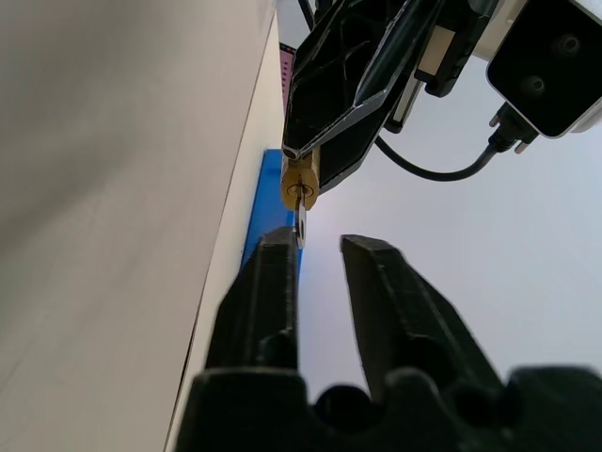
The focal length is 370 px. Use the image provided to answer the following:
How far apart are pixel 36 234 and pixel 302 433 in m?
0.139

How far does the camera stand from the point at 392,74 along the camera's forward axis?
0.101 m

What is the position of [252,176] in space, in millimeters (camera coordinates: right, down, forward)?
(-59, -66, 516)

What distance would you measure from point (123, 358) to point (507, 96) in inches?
9.40

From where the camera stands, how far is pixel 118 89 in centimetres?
18.4

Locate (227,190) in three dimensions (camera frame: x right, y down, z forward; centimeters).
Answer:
(-7.3, -3.6, 39.9)

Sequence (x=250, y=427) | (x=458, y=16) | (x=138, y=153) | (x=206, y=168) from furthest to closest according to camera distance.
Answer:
(x=206, y=168)
(x=138, y=153)
(x=458, y=16)
(x=250, y=427)

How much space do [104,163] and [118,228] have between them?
0.118 ft

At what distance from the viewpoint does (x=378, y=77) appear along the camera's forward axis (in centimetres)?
9.6

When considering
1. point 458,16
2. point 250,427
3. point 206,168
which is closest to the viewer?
point 250,427

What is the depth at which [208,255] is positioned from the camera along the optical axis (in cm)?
35.6

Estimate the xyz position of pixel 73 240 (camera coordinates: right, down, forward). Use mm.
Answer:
(-98, 7, 164)

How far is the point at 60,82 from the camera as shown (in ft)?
0.476

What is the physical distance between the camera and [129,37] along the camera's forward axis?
0.187m

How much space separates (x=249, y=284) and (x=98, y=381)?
0.171 m

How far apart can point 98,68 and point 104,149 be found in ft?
0.119

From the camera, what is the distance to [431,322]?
67mm

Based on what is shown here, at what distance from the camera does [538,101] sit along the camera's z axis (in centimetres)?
14.1

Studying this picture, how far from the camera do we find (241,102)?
16.44 inches

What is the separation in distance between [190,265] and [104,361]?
12.0cm

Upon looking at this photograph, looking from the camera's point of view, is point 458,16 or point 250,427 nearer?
point 250,427

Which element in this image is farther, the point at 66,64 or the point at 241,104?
the point at 241,104

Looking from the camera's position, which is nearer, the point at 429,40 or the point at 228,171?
the point at 429,40
